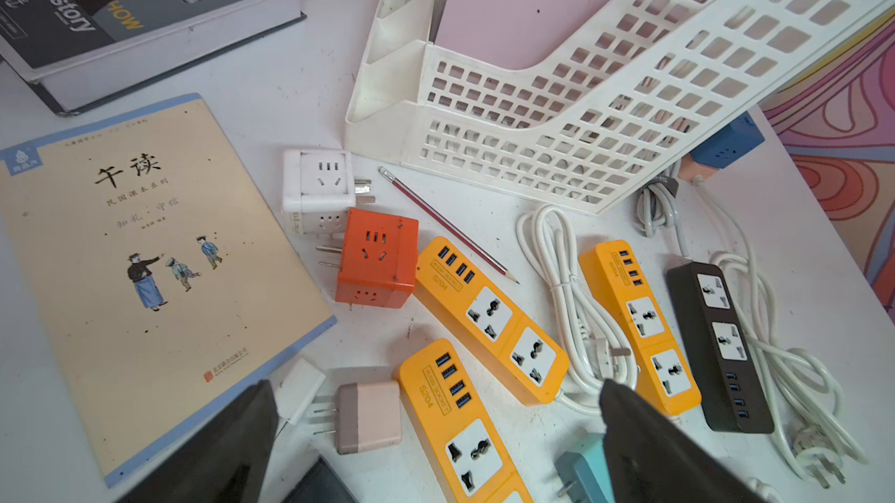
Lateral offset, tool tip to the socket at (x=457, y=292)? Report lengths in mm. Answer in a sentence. Seen from the wrist camera, the socket at (x=457, y=292) is offset from the fingertips by 21 mm to the right.
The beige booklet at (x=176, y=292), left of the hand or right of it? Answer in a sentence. To bring the tool in line with the beige booklet at (x=176, y=292), nudge it left.
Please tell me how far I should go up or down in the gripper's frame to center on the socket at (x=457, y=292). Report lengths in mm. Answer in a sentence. The up/down offset of the socket at (x=457, y=292) from the tool axis, in the end effector's frame, is 111 mm down.
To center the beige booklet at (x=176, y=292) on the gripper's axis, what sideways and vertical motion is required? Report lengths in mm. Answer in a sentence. The in-plane displacement from the gripper axis to the beige booklet at (x=176, y=292) amounts to 201 mm to the left and 87 mm down.
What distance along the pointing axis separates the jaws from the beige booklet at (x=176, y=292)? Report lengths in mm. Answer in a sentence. Only counting the approach direction, the beige booklet at (x=176, y=292) is forward of the fingertip plane by 150 mm.
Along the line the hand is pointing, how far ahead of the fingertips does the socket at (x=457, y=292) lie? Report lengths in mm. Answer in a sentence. In the pointing direction, the distance still to close between the jaws and the socket at (x=457, y=292) is 178 mm.
